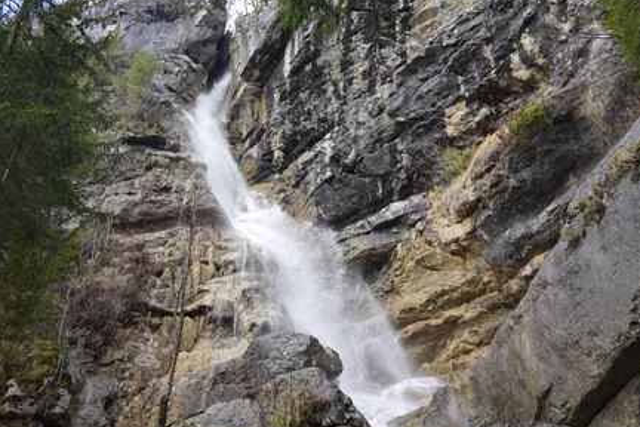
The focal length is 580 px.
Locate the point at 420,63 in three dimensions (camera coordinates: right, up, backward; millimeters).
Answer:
(3101, 4665, -18297)

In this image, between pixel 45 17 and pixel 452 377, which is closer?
pixel 45 17

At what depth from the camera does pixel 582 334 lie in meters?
7.00

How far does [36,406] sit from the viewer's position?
37.8 feet

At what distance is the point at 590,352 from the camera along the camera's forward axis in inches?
269

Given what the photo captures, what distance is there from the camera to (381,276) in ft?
54.3

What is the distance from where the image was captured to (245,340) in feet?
49.6

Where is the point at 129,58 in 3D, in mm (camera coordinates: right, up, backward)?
(-10172, 8252, -30952)

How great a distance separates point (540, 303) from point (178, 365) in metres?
9.75

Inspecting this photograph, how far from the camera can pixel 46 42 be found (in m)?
9.62

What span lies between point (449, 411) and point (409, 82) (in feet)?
37.9

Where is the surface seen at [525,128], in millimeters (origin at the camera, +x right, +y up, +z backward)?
(4695, 1943, -13498)

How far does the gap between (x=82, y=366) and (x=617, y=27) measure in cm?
1447

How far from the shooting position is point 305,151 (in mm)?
22532

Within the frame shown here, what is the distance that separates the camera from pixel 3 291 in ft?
29.9

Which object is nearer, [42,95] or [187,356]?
[42,95]

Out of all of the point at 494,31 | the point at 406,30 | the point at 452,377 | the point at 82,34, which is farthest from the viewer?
the point at 406,30

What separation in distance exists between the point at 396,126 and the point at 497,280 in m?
6.73

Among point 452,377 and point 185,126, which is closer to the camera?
point 452,377

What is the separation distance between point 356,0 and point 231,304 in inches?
459

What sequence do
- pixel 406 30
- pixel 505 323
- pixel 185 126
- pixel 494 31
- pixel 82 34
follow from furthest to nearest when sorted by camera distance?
1. pixel 185 126
2. pixel 406 30
3. pixel 494 31
4. pixel 82 34
5. pixel 505 323

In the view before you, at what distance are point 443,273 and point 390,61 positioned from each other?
26.3 feet

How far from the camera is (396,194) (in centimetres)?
1811
